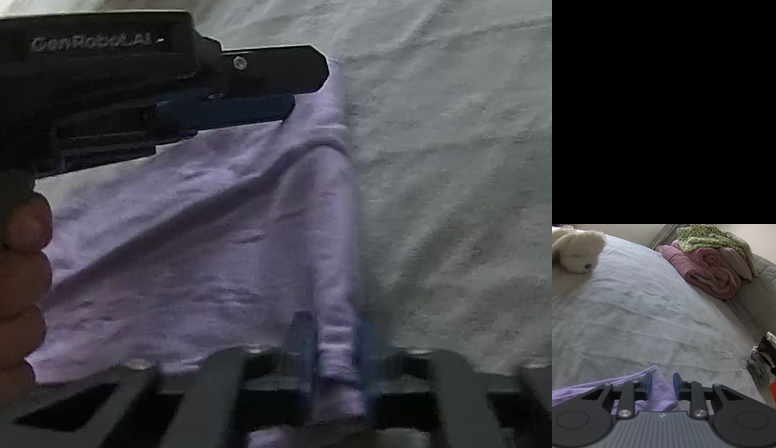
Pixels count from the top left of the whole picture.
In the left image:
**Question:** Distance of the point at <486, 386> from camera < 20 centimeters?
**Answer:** Yep

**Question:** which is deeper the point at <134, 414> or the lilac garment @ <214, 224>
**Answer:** The lilac garment @ <214, 224>

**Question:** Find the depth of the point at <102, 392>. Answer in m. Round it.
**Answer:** 0.08 meters

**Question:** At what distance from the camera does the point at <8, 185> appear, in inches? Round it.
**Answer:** 7 inches

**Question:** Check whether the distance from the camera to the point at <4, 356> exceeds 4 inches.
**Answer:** Yep

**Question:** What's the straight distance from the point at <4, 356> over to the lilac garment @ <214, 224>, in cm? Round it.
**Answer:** 10 centimeters

